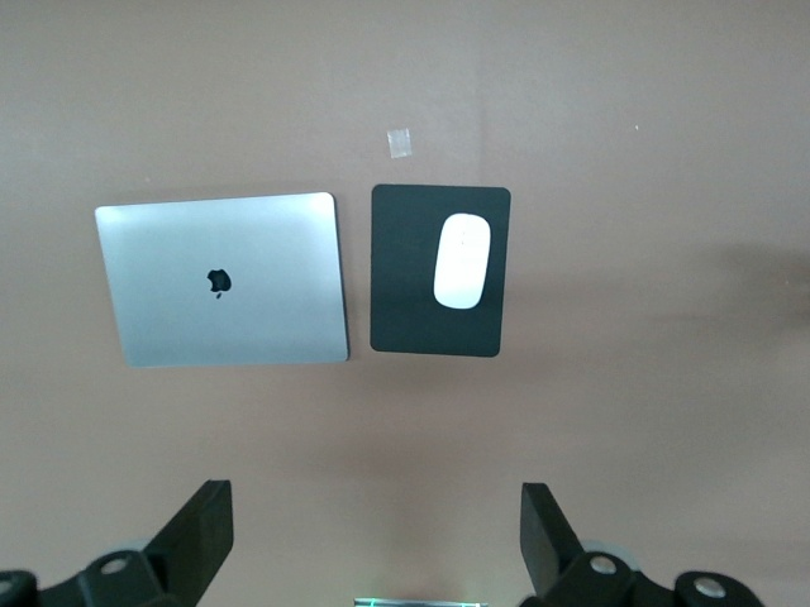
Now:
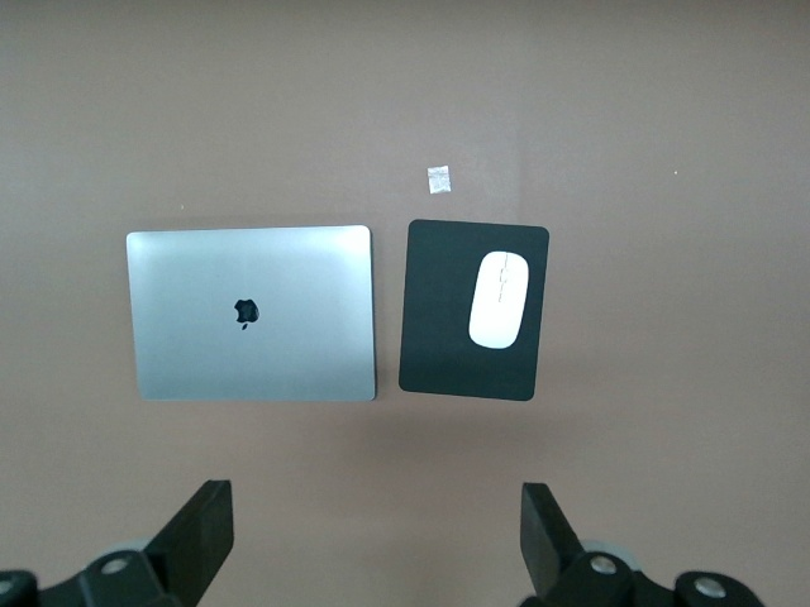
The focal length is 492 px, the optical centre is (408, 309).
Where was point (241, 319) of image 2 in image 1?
[214, 288]
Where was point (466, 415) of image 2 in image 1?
[435, 372]
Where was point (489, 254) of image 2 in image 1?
[451, 217]
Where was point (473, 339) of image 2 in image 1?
[439, 300]
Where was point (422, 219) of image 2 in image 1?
[384, 184]
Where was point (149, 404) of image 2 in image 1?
[136, 371]
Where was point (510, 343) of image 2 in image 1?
[475, 303]
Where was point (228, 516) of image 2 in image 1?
on the gripper
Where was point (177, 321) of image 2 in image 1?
[154, 293]
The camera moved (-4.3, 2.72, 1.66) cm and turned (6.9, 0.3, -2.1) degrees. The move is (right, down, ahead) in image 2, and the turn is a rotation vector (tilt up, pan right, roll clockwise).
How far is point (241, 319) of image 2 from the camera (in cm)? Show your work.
In image 1: (214, 288)
Lens distortion: small
Corrected for the turn = (214, 288) rotated by (-6.9, -0.3, 2.1) degrees = (211, 340)
Shift in x = 211 - 241 = -30 px
Pixels from centre = 211 - 408 = -197 px
Depth = (focal length * move right - pixels from centre * move ahead) / shift = (492 * (-4.3) - (-197) * 1.66) / (-30) = (-2115.6 - (-327.02)) / (-30) = -1788.58 / (-30) = 59.6 cm
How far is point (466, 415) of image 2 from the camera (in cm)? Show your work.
In image 1: (435, 372)
Lens distortion: small
Corrected for the turn = (435, 372) rotated by (-6.9, -0.3, 2.1) degrees = (430, 434)
Shift in x = 430 - 466 = -36 px
Pixels from centre = 430 - 408 = 22 px
Depth = (focal length * move right - pixels from centre * move ahead) / shift = (492 * (-4.3) - 22 * 1.66) / (-36) = (-2115.6 - 36.52) / (-36) = -2152.12 / (-36) = 59.8 cm
